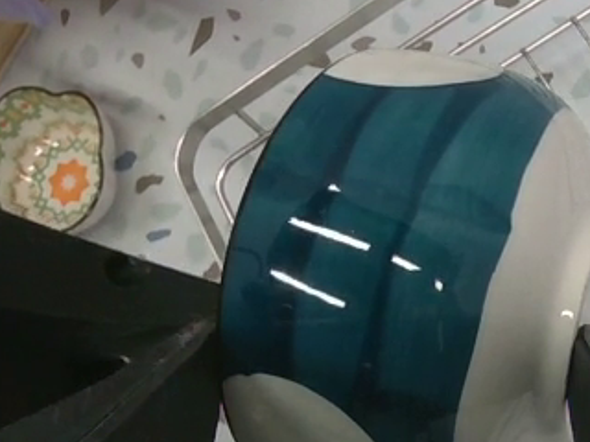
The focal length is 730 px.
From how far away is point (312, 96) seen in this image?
151 mm

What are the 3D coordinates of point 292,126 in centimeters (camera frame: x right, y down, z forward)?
(0.0, -1.9, 14.7)

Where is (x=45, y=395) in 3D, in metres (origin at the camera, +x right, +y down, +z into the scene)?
(-0.056, 0.039, 0.170)

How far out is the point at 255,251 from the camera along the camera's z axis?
0.451 ft

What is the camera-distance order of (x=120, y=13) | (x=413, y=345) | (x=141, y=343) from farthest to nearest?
(x=120, y=13) → (x=141, y=343) → (x=413, y=345)

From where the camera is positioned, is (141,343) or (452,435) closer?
(452,435)

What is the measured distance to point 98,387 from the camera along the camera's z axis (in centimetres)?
11.2

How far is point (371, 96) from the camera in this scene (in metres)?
0.14

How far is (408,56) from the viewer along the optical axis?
155 millimetres

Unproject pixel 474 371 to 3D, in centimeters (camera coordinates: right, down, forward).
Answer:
(3.2, 2.7, 12.5)

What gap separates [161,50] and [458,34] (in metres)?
0.19

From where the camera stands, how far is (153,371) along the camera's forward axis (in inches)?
4.70

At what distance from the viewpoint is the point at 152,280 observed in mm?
172

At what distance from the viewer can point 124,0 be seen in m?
0.49

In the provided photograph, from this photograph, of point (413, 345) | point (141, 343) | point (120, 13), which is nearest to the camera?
point (413, 345)

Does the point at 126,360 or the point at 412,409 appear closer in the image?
the point at 412,409

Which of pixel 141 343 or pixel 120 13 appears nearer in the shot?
pixel 141 343

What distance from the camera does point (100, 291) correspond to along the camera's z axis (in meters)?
0.16

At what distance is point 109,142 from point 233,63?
3.40 inches

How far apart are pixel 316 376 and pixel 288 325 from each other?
11mm

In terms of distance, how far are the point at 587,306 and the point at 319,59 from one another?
319 mm

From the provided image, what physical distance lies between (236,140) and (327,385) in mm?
321
